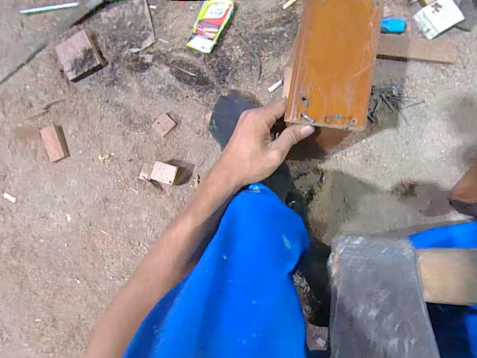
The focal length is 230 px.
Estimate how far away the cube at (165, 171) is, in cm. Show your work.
Opposite edges: (152, 169), (175, 176)
True span ≈ 4.7 cm
Apparent span = sqrt((175 - 152)^2 + (176 - 169)^2) = 24 px
Depth = focal length * true span / apparent span = 230 * 4.7 / 24 = 45.0 cm
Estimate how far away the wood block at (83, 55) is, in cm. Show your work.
Opposite edges: (68, 37), (89, 75)
True span ≈ 9.0 cm
Apparent span = sqrt((89 - 68)^2 + (75 - 37)^2) = 43 px
Depth = focal length * true span / apparent span = 230 * 9.0 / 43 = 48.1 cm
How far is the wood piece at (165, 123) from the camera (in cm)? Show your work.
Opposite edges: (156, 132), (171, 117)
True span ≈ 4.3 cm
Apparent span = sqrt((171 - 156)^2 + (132 - 117)^2) = 21 px
Depth = focal length * true span / apparent span = 230 * 4.3 / 21 = 47.1 cm
